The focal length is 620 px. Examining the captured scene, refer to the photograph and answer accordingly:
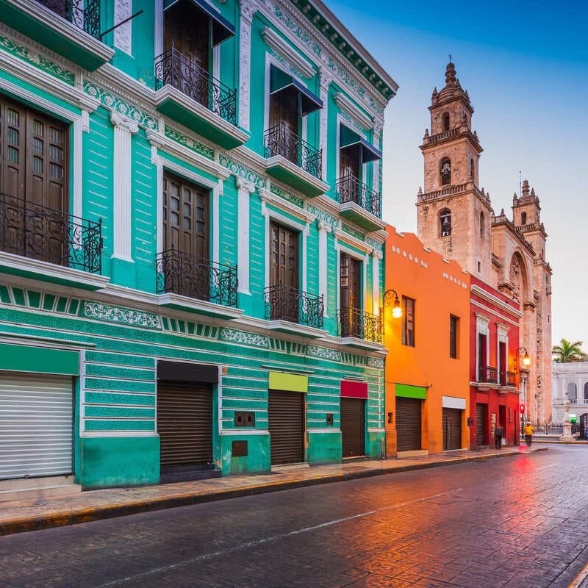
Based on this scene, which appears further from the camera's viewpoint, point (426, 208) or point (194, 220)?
point (426, 208)

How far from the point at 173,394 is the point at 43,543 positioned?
19.2 feet

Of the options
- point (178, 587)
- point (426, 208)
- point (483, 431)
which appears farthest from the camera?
point (426, 208)

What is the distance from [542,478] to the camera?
1609cm

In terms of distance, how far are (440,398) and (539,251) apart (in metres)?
54.2

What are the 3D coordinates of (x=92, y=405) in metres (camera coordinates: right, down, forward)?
(-3.65, 2.02, 11.19)

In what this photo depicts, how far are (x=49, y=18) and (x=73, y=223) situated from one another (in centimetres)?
338

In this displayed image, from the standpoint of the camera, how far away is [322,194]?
18.0 m

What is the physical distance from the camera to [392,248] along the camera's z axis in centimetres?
2242

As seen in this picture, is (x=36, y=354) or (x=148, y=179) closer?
(x=36, y=354)

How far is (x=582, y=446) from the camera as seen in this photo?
3731 centimetres

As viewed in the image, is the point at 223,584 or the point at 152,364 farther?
the point at 152,364

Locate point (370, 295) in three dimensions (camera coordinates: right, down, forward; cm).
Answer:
(256, 4, 2073)

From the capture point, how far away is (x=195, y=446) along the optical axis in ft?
44.7

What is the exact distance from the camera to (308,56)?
18172 millimetres

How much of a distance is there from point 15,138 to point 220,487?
728 cm

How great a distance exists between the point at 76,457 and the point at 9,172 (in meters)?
5.01

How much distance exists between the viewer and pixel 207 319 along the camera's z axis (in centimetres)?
1377

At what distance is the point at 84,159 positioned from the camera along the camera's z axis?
11422 mm

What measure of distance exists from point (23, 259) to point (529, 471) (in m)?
15.5

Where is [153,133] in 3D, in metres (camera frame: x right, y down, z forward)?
(-2.93, -3.34, 12.81)

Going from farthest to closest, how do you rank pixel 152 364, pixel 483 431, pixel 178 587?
pixel 483 431
pixel 152 364
pixel 178 587

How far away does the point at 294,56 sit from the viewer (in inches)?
683
